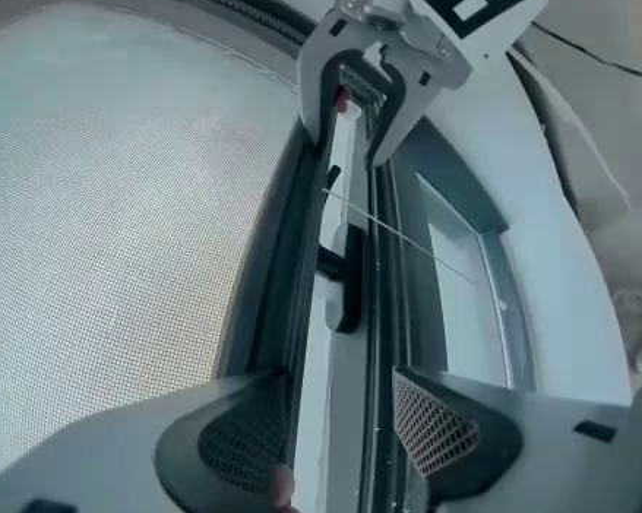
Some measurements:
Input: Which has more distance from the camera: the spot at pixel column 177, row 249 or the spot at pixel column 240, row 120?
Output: spot at pixel column 240, row 120
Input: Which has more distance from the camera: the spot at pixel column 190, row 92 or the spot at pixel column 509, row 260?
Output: spot at pixel column 509, row 260
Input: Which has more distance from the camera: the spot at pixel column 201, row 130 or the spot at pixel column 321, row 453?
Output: spot at pixel column 201, row 130
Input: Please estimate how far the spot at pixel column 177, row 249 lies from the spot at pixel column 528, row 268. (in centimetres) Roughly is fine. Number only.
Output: 92
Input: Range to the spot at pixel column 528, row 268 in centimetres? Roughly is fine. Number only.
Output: 57
